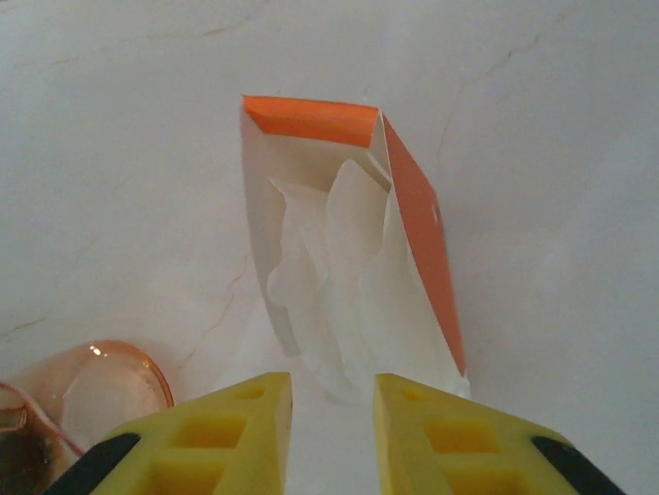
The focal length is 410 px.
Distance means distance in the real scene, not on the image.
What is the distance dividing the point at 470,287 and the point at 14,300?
32.6 cm

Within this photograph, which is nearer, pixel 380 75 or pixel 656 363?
pixel 656 363

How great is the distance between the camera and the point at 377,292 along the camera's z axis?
0.134 m

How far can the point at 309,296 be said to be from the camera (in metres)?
0.147

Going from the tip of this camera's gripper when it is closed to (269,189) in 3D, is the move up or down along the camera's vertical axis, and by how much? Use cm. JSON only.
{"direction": "up", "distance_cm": 5.4}

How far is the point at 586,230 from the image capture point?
230 millimetres

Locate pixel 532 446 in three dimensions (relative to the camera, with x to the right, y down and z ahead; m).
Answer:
(0.031, 0.030, 0.061)

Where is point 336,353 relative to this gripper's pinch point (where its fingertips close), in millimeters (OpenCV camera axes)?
(2, 7, 61)

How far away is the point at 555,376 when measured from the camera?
221 mm

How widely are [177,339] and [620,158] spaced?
29.6 cm

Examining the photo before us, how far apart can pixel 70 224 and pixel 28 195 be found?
0.049 m

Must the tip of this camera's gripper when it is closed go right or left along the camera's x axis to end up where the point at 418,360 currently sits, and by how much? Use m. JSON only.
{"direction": "right", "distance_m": 0.031}

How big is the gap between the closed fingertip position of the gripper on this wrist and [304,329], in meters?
0.061

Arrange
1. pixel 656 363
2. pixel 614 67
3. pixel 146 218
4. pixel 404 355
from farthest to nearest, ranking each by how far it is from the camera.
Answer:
pixel 146 218
pixel 614 67
pixel 656 363
pixel 404 355

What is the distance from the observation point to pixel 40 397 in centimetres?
27.0

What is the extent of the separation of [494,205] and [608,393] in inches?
4.65

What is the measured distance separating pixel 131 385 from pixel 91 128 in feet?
0.648

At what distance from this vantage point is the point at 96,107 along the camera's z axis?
31.5 centimetres

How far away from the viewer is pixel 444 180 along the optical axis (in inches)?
9.91

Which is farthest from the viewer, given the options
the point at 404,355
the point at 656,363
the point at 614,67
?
the point at 614,67

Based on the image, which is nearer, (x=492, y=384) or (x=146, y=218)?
(x=492, y=384)

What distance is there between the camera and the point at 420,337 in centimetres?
13.9

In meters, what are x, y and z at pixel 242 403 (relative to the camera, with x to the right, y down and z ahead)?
(-0.016, 0.029, 0.074)

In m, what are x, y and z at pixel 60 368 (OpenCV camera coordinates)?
(-0.185, 0.084, 0.278)

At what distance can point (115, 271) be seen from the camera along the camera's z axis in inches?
11.33

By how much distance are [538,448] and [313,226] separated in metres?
0.097

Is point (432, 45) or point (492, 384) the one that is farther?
point (432, 45)
